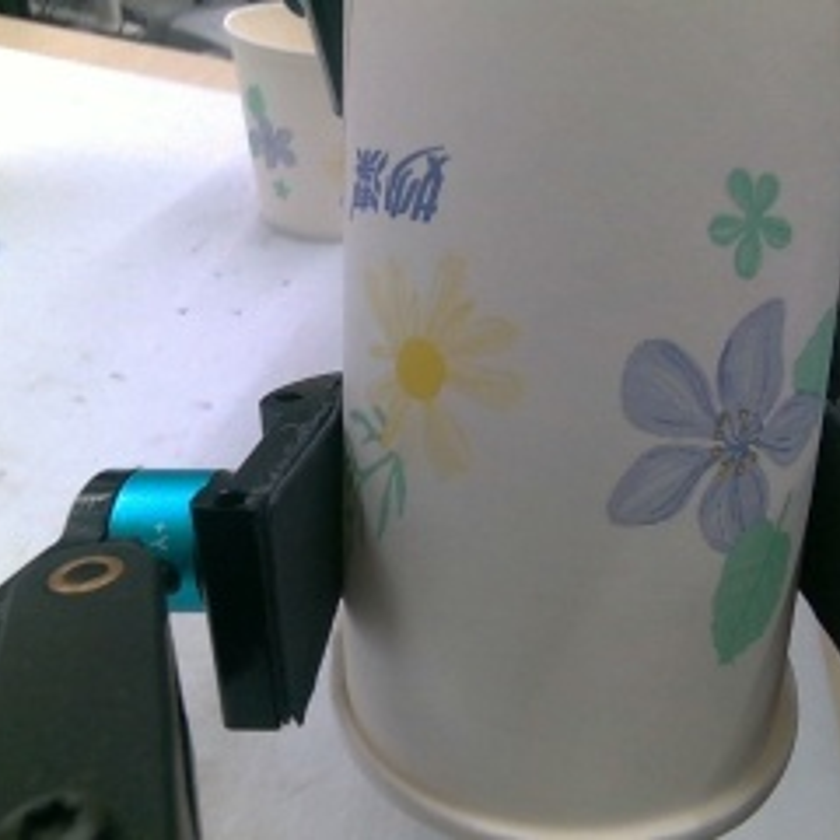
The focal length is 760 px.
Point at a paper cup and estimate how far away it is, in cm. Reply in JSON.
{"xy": [603, 145], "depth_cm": 6.4}
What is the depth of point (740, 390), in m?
0.071
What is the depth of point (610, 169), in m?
0.064
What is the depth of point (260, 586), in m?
0.072
